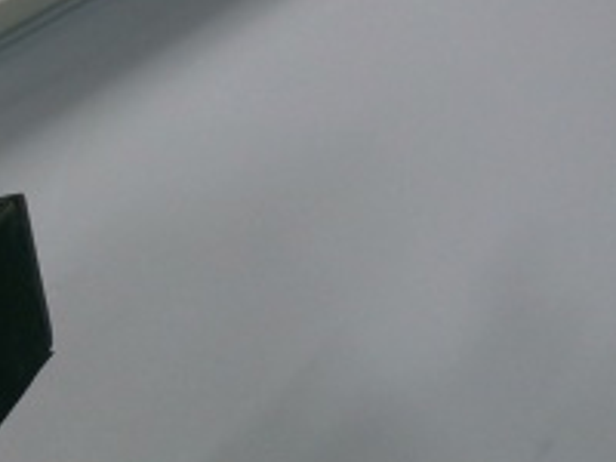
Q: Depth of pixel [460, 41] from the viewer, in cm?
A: Around 20.2 cm.
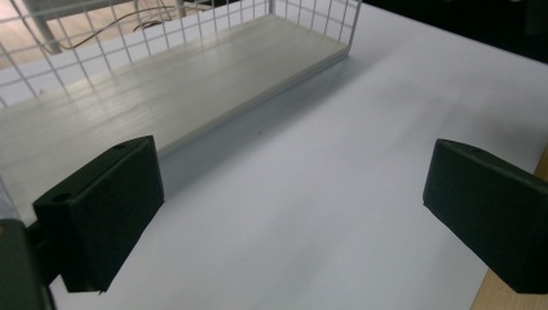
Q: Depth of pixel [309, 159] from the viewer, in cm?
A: Around 25.7 cm.
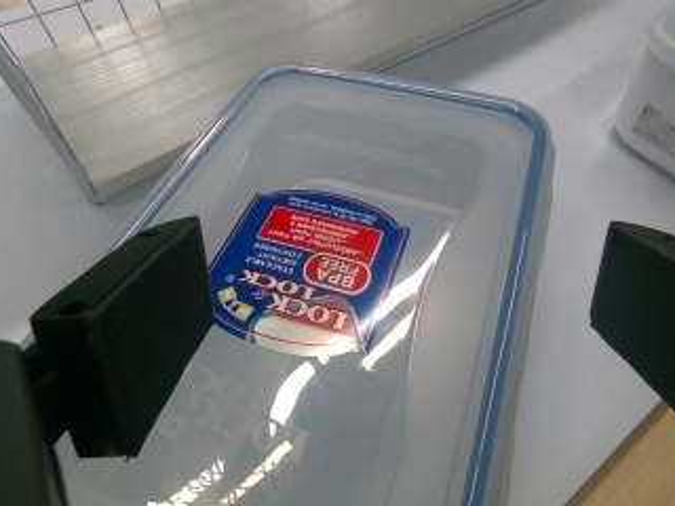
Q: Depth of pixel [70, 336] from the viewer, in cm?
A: Around 6.5 cm.
